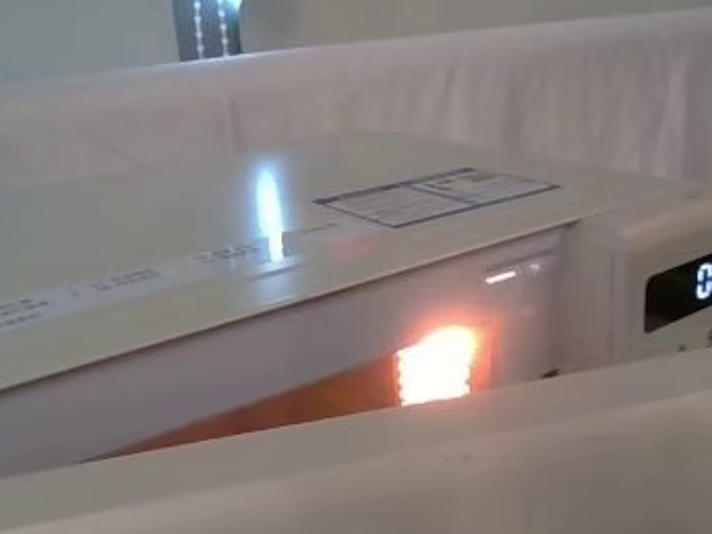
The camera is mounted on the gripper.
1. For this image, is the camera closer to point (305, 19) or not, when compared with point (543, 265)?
No
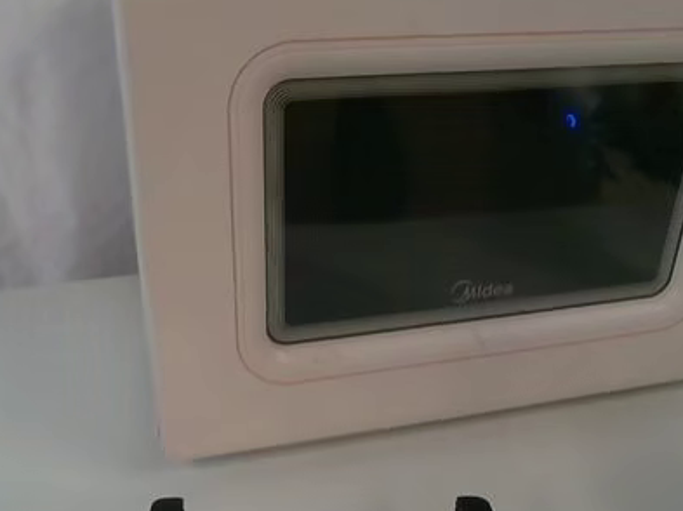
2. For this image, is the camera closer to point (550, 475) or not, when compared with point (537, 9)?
No
